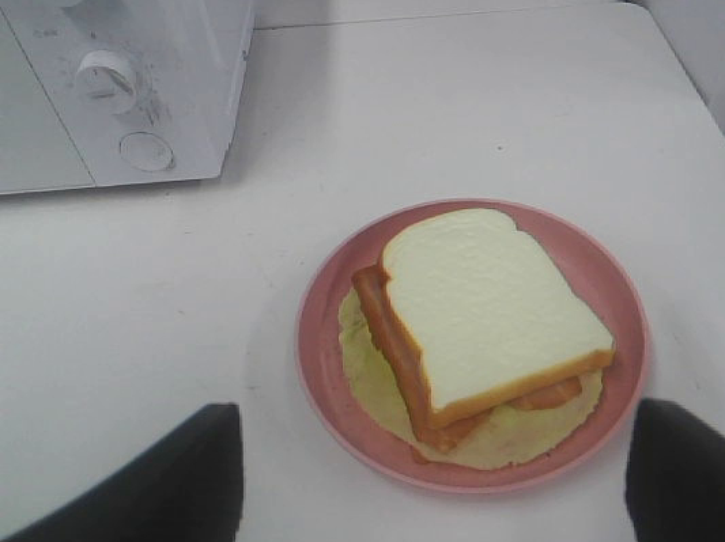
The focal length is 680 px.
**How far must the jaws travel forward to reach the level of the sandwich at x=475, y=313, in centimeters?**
That'd be 24.4 cm.

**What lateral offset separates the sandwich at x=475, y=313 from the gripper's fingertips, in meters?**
0.028 m right.

